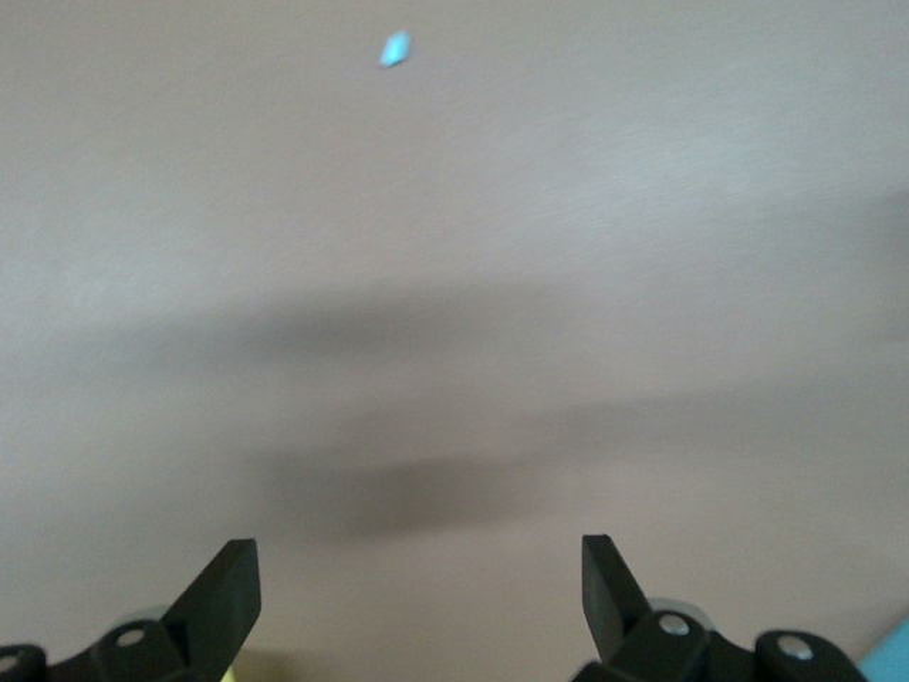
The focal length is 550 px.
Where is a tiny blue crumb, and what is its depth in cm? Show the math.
Pixel: (396, 50)
Edge pixels: (387, 67), (405, 32)
Size in the image = √((405 − 387)² + (67 − 32)²) = 39 px
Real size ≈ 1.7 cm
Distance = focal length × real size / size in the image = 550 × 1.7 / 39 = 24.0 cm
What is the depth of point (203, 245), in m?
0.254
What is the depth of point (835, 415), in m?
0.249
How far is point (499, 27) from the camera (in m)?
0.232
